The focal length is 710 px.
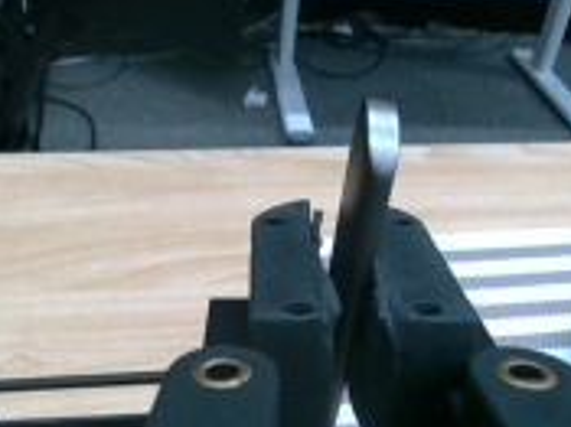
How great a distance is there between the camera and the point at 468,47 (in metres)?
2.107

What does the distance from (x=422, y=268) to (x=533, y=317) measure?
31.3 cm

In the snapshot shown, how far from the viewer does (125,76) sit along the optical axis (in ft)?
5.880

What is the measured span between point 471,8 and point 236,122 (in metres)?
0.914

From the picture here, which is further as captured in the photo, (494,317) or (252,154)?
(252,154)

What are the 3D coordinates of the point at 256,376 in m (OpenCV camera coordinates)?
(-0.003, 0.016, 0.070)

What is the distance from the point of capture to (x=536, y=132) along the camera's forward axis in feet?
5.763

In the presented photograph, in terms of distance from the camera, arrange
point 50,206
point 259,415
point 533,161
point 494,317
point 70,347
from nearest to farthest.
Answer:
point 259,415 < point 70,347 < point 494,317 < point 50,206 < point 533,161

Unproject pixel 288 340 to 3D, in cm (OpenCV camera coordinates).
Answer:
(0.0, 1.4, 7.8)

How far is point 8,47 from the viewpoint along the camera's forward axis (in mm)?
1466

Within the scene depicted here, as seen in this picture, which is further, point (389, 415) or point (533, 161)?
point (533, 161)

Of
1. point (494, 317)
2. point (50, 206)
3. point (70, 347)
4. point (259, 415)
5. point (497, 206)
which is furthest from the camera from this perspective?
point (497, 206)

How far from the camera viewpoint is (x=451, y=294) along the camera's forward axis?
3.31 inches

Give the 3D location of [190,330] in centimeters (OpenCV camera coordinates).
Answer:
(-4.8, 5.9, 35.3)

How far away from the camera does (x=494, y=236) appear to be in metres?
0.431

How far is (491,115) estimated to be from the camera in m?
1.807

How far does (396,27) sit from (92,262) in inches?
74.90

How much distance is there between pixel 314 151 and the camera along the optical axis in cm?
48.8

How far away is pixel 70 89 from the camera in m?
1.721

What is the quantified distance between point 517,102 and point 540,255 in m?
1.551

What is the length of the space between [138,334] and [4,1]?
1.394 meters

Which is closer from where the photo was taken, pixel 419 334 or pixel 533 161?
pixel 419 334

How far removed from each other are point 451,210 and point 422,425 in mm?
378
